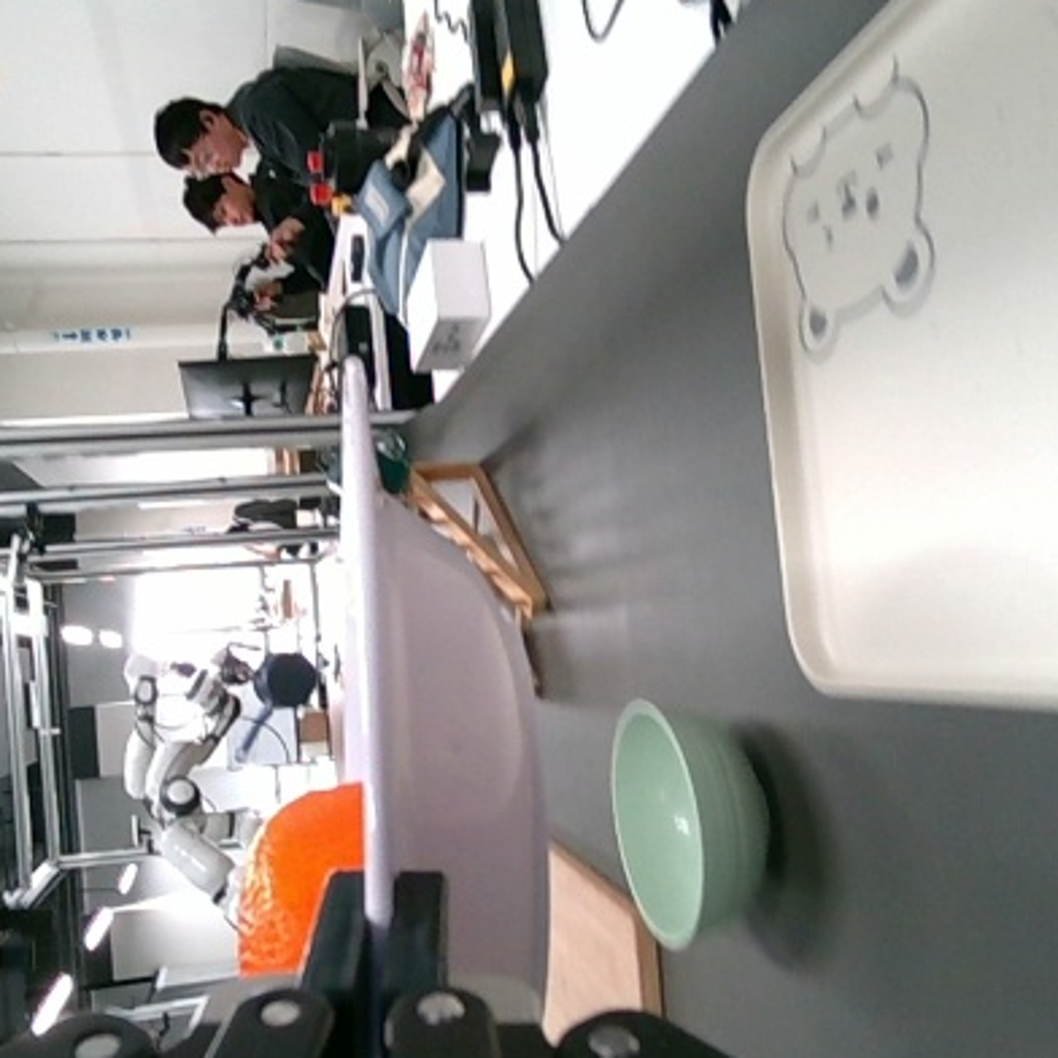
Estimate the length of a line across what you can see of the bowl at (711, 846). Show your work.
Actual size ≈ 11.8 cm
Edge pixels: (690, 713), (690, 940)
Apparent size = 940 − 713 = 227 px
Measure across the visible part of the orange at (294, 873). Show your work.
Actual size ≈ 4.3 cm
Edge pixels: (240, 964), (349, 784)
Apparent size = √((349 − 240)² + (964 − 784)²) = 210 px
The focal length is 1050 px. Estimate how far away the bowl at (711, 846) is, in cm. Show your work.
Depth = focal length × actual size ÷ apparent size = 1050 × 11.8 ÷ 227 = 54.6 cm
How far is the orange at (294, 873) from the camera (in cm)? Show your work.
Depth = focal length × actual size ÷ apparent size = 1050 × 4.3 ÷ 210 = 21.5 cm
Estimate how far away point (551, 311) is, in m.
0.898
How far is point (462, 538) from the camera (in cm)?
107.2
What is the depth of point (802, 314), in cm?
49.6
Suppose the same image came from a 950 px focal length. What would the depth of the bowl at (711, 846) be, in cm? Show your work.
Depth = focal length × actual size ÷ apparent size = 950 × 11.8 ÷ 227 = 49.4 cm
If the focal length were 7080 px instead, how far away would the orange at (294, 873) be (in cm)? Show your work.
Depth = focal length × actual size ÷ apparent size = 7080 × 4.3 ÷ 210 = 145.0 cm
